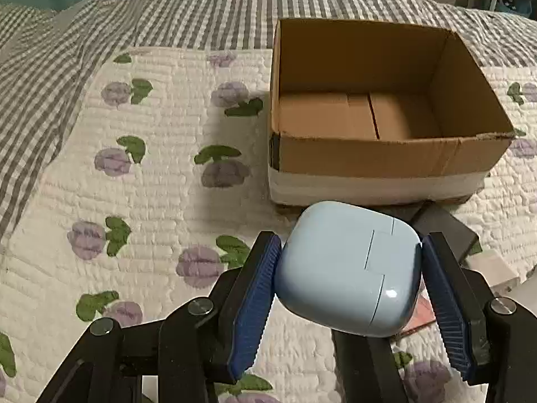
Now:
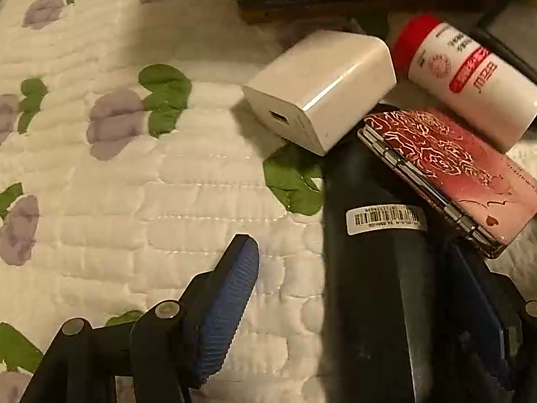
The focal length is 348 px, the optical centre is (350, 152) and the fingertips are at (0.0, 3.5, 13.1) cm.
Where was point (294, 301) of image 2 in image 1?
[320, 357]
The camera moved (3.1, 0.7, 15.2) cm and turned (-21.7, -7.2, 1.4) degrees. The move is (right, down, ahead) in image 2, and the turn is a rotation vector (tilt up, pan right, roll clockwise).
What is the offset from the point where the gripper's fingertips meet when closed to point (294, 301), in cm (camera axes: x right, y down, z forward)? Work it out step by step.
In image 1: (320, 357)
Lens distortion: too large to triangulate
Depth ~ 11.1 cm
Right of the camera ~ -1.9 cm
Down from the camera ~ 5.1 cm
Offset = (right, down, depth) - fingertips = (-1.9, 5.1, 11.1) - (0.0, 3.5, 13.1) = (-1.9, 1.6, -2.0) cm
Between the fingers? maybe
